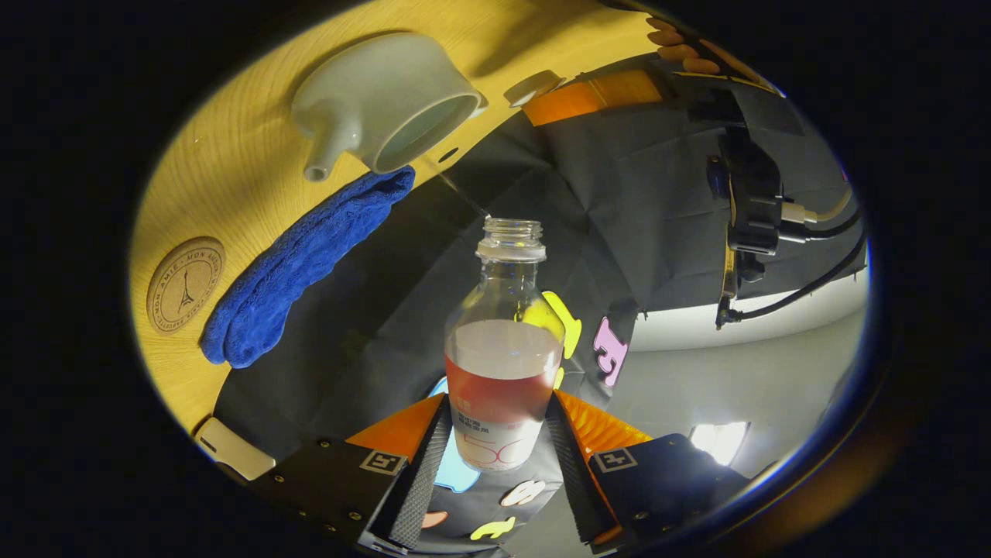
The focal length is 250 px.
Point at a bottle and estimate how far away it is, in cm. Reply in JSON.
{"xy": [504, 328], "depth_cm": 10.0}
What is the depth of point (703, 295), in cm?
116.8
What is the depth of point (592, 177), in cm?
80.7
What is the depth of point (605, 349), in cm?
105.4
